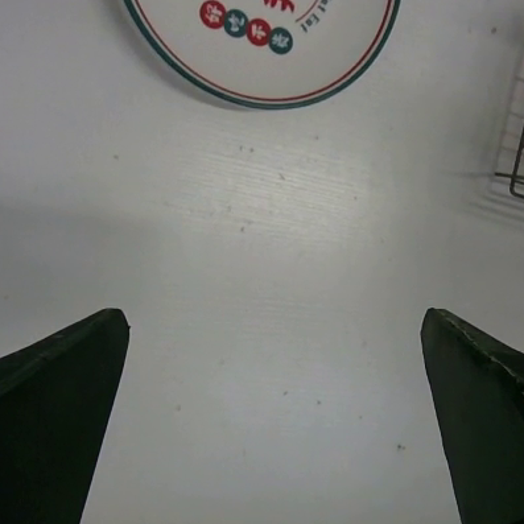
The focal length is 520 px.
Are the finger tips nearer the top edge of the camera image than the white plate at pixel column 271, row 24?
no
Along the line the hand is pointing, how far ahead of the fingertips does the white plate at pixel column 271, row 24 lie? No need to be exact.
about 27 centimetres
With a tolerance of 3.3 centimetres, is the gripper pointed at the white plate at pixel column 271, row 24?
no
